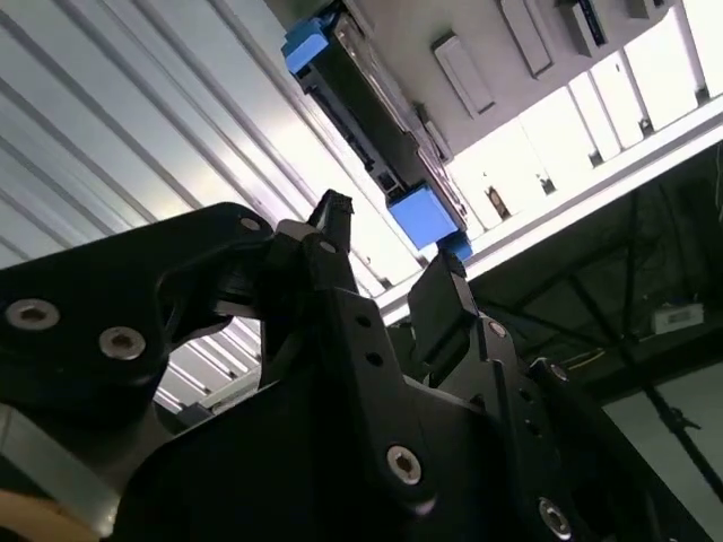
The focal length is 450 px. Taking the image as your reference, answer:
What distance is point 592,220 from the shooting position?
4.182 feet

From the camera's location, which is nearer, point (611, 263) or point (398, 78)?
point (398, 78)

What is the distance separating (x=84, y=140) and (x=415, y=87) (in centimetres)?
24.8

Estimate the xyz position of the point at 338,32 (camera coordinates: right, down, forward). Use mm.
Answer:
(-8, -88, 166)

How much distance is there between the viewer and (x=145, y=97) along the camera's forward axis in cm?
31.7

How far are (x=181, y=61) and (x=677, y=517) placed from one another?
343 mm

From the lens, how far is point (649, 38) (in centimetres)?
29.9

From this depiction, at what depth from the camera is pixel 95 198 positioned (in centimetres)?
35.9

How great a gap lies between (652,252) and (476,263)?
1223mm

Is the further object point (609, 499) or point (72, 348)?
point (609, 499)

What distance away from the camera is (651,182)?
1222mm

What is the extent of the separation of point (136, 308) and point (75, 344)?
0.038 ft

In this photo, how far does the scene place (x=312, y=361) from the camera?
9.0cm

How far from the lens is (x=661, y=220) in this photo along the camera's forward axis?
1.279m

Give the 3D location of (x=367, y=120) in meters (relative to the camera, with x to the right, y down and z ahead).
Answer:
(0.003, -0.058, 0.175)

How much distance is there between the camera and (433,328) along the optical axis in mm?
136

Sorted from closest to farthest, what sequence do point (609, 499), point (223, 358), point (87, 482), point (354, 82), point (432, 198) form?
point (87, 482)
point (609, 499)
point (354, 82)
point (432, 198)
point (223, 358)
